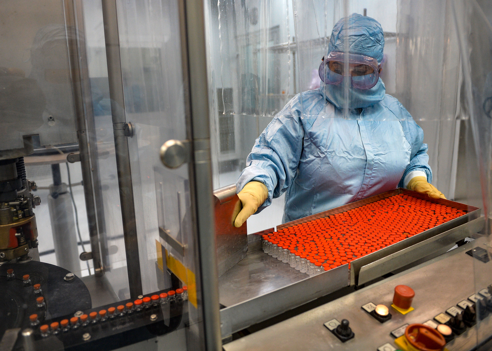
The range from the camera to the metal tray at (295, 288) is 32.9 in.
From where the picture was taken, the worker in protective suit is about 52.6 in away.
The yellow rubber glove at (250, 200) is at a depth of 40.9 in.
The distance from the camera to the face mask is 46.0 in.
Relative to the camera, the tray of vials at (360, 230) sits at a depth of 42.7 in.
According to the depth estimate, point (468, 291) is 35.6 in from the camera.
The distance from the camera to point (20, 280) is 33.8 in.
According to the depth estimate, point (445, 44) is 38.2 in from the camera.
